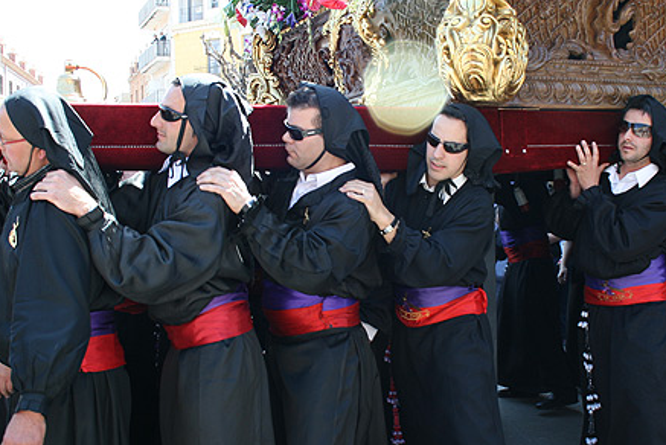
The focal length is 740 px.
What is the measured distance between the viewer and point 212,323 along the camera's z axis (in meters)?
2.73

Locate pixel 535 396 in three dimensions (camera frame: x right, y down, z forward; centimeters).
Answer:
(156, 134, 562)

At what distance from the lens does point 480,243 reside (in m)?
3.13

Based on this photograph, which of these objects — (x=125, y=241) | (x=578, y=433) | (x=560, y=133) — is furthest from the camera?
(x=578, y=433)

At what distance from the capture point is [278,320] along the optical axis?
3009 millimetres

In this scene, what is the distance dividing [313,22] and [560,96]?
216 centimetres

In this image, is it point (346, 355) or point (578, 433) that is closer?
point (346, 355)

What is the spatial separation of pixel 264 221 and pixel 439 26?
130 centimetres

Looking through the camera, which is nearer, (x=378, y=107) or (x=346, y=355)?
(x=346, y=355)

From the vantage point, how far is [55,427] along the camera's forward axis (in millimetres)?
2506

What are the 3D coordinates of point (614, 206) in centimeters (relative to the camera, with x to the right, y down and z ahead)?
(135, -8, 346)

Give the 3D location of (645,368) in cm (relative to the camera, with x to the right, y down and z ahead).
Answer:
(148, 69, 343)

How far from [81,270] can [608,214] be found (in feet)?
7.64

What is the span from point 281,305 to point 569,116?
173 centimetres

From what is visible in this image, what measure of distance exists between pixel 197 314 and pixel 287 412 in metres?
0.57

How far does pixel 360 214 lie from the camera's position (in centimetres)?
286

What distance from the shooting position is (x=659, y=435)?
3.37 metres

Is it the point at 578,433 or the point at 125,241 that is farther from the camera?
the point at 578,433

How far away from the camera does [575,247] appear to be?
12.0 ft

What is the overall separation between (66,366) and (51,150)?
73cm

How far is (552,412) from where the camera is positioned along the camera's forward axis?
17.4 ft

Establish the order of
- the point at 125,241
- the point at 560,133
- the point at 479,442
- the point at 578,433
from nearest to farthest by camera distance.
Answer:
the point at 125,241
the point at 479,442
the point at 560,133
the point at 578,433

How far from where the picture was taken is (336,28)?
4.66 metres
